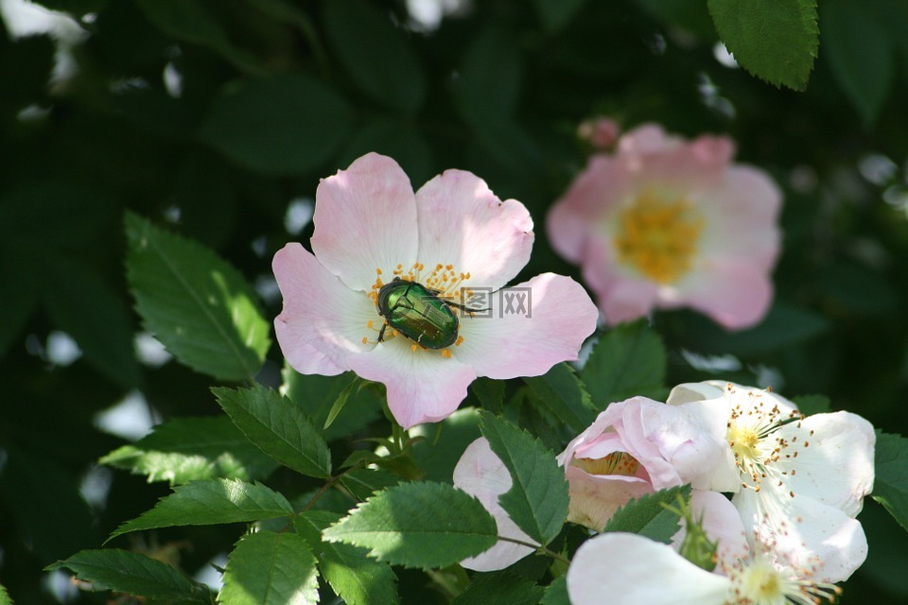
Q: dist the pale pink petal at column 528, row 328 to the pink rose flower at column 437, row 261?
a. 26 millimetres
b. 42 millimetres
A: a
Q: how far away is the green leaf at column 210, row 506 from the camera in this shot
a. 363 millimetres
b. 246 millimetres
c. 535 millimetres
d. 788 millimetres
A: b
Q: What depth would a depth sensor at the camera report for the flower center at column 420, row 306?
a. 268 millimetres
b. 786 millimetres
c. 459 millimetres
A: a
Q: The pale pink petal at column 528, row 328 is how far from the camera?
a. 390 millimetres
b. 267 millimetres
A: b
